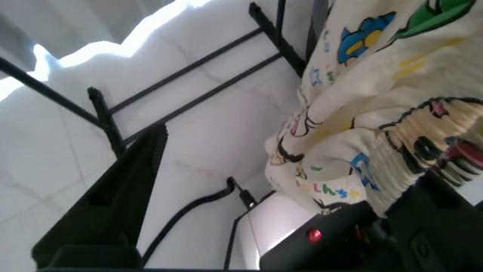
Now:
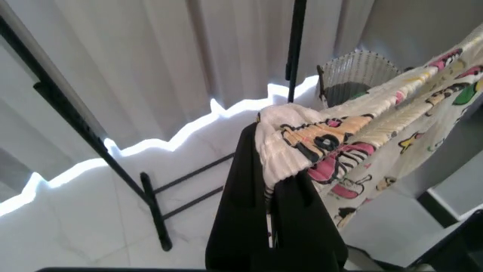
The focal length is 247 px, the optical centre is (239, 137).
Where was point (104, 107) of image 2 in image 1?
out of view
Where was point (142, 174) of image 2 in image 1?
[90, 90]
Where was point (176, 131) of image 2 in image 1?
[131, 29]
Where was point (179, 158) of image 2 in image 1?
[138, 66]
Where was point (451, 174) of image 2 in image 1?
out of view
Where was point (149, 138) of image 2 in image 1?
[94, 41]
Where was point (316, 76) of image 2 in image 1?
out of view
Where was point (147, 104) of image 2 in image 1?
out of view
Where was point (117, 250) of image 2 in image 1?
[72, 184]
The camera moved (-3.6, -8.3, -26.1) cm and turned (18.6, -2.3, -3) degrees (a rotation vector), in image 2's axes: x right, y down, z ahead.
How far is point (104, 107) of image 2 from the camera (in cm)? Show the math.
In image 1: out of view, so can't triangulate
Estimated depth ≈ 109.2 cm
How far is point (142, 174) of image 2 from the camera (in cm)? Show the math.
In image 1: (90, 90)
Lens distortion: small
With the camera's turn undone = (90, 90) rotated by (-18.6, 2.3, 3) degrees = (106, 164)
Disparity in x = 106 - 142 = -36 px
Pixels from centre = 106 - 239 = -133 px
Depth = (focal length × move right - pixels from centre × move ahead) / disparity = (247 × (-3.6) - (-133) × (-26.1)) / (-36) = (-889.2 - 3471.3) / (-36) = -4360.5 / (-36) = 121.1 cm
